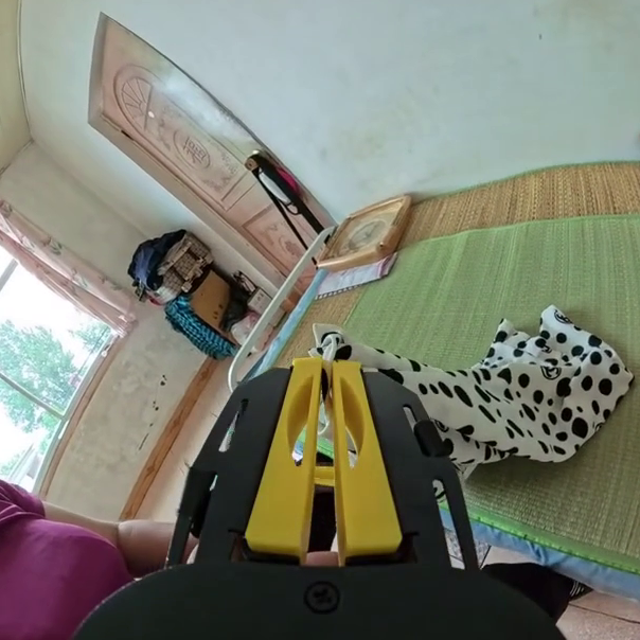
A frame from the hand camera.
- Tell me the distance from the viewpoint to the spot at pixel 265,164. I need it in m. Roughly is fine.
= 1.3
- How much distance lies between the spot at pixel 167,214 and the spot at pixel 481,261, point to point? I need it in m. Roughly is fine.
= 2.2
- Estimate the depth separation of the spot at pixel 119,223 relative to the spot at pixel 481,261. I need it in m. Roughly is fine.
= 1.8
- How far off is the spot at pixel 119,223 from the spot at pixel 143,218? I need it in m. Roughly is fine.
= 0.4
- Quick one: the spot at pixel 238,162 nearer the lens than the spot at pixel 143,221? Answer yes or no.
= Yes.
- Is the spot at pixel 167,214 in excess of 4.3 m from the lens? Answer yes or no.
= No.
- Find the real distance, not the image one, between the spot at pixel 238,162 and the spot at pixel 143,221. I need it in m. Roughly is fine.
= 1.6
